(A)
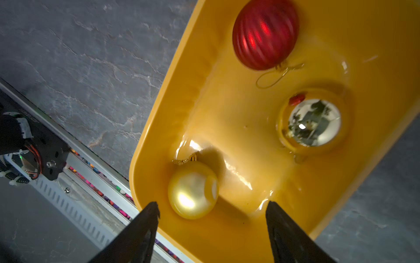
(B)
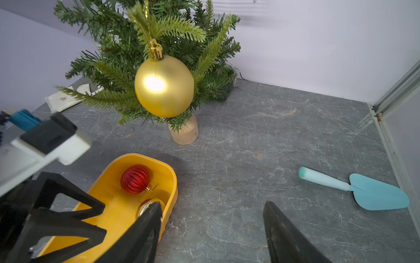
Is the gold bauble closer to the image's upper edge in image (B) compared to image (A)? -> Yes.
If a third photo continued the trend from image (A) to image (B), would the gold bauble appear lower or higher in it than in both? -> Higher.
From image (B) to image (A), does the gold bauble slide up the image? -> No.
